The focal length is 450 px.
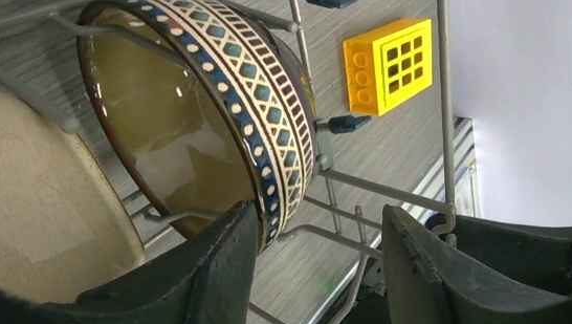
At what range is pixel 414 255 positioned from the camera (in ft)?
0.300

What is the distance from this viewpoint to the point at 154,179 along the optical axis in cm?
21.2

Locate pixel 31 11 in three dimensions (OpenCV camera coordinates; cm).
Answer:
(-10.5, -6.3, 19.5)

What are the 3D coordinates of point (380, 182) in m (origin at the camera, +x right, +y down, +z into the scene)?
(0.101, 0.022, 0.471)

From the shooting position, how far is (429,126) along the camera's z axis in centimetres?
51.9

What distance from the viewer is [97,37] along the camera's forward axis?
0.178m

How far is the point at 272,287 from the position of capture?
1.240 feet

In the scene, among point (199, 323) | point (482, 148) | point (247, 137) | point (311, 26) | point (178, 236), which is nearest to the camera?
point (199, 323)

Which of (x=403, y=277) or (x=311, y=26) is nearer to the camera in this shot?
(x=403, y=277)

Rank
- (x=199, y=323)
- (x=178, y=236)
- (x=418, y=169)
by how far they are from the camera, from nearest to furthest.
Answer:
(x=199, y=323) → (x=178, y=236) → (x=418, y=169)

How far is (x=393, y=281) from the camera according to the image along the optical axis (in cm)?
11.2

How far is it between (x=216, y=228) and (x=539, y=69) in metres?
0.502

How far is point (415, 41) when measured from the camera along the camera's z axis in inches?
15.54

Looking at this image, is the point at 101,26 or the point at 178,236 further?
the point at 178,236

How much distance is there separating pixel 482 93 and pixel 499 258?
0.378m

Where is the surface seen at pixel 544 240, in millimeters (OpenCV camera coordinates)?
(138, 42, 230)

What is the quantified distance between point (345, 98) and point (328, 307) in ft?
0.675

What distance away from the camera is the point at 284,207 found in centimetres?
15.7

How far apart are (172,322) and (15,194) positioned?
0.071m

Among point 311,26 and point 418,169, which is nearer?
point 311,26

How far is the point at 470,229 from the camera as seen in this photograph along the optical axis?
9.35 inches

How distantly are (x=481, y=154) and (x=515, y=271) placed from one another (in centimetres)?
42.0
